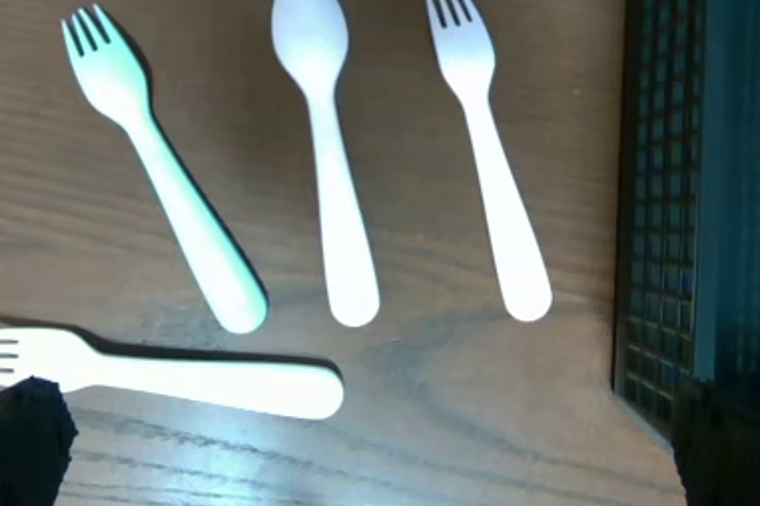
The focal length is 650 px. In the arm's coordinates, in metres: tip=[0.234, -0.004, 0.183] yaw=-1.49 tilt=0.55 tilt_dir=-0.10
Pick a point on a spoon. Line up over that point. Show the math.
Spoon: at (308, 18)
Spot straight below the gripper: (313, 299)
Error right in the picture: about -0.005 m
Error up in the picture: about 0.124 m
Picture right, in the arm's axes = (cos(yaw), sin(yaw)) = (cos(-1.49), sin(-1.49)) = (0.081, -0.997)
Picture up, in the arm's axes = (-sin(yaw), cos(yaw)) = (0.997, 0.081)
Move = error right * picture right + error up * picture up = -0.005 * (0.081, -0.997) + 0.124 * (0.997, 0.081) = (0.123, 0.015) m
Goal = tip + move = (0.234, -0.004) + (0.123, 0.015) = (0.357, 0.011) m
Distance to move = sqrt(0.123^2 + 0.015^2) = 0.124 m
Lined up before the move (within 0.02 m)? 0.124 >= 0.02, so no
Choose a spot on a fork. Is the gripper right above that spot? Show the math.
Fork: at (459, 32)
Spot straight below the gripper: (313, 299)
Error right in the picture: about 0.064 m
Error up in the picture: about 0.120 m
Picture right, in the arm's axes = (cos(yaw), sin(yaw)) = (cos(-1.49), sin(-1.49)) = (0.081, -0.997)
Picture up, in the arm's axes = (-sin(yaw), cos(yaw)) = (0.997, 0.081)
Move = error right * picture right + error up * picture up = 0.064 * (0.081, -0.997) + 0.120 * (0.997, 0.081) = (0.125, -0.054) m
Goal = tip + move = (0.234, -0.004) + (0.125, -0.054) = (0.359, -0.058) m
Distance to move = sqrt(0.125^2 + (-0.054)^2) = 0.136 m
Lined up (within 0.02 m)? 0.136 >= 0.02, so no
